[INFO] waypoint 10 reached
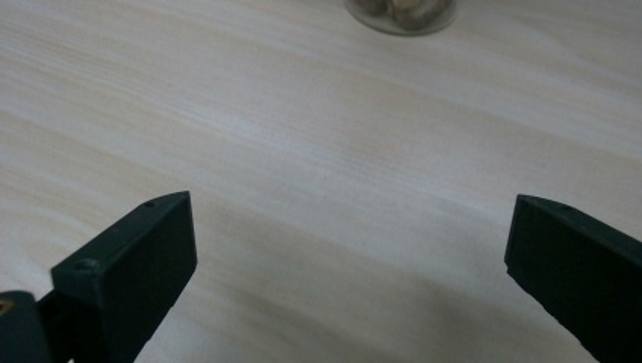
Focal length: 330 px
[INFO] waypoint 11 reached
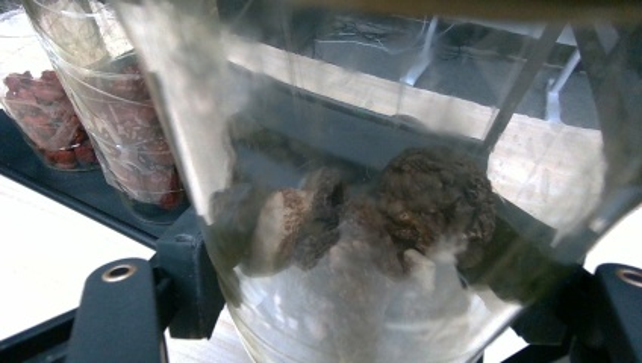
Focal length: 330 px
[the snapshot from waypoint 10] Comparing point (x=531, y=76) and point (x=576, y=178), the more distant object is point (x=531, y=76).
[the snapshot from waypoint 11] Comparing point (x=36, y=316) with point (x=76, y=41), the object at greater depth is point (x=36, y=316).
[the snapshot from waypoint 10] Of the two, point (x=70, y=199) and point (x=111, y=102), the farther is point (x=111, y=102).
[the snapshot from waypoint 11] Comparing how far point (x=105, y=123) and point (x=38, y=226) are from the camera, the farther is point (x=38, y=226).
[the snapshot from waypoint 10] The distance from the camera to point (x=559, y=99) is 154 millimeters.
